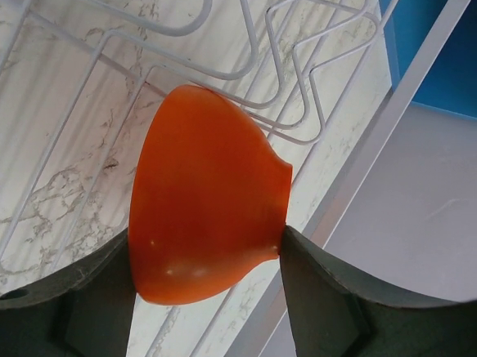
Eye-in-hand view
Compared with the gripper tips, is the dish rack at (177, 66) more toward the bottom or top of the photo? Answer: The dish rack at (177, 66) is nearer the top of the photo than the gripper tips.
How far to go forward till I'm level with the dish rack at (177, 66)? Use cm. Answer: Roughly 10.8 cm ahead of the tips.
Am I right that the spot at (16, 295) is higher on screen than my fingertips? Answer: No.
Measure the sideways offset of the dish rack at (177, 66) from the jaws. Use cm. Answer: It comes to 2.0 cm to the left.
